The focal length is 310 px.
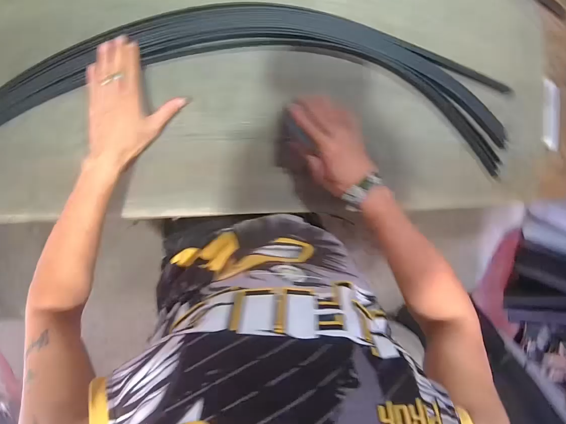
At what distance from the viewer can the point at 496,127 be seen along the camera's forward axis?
524 mm

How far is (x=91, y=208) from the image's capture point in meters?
0.333

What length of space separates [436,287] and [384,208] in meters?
0.127

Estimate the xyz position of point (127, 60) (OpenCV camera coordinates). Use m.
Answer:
(-0.211, -0.210, 0.349)

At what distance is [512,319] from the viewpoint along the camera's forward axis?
202.0 cm

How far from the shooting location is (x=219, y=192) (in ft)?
1.622

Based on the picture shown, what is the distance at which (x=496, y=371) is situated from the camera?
1373mm

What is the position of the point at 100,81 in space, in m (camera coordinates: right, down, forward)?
(-0.248, -0.180, 0.344)

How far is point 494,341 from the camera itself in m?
1.280

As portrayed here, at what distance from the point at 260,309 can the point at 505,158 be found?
2.082ft

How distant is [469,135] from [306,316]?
0.518 metres

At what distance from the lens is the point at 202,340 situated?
0.691ft

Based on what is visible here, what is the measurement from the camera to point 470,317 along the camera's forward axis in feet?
1.092

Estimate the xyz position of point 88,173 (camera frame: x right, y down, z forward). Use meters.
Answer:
(-0.246, -0.047, 0.335)

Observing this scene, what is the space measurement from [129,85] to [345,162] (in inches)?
12.33

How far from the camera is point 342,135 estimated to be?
435mm
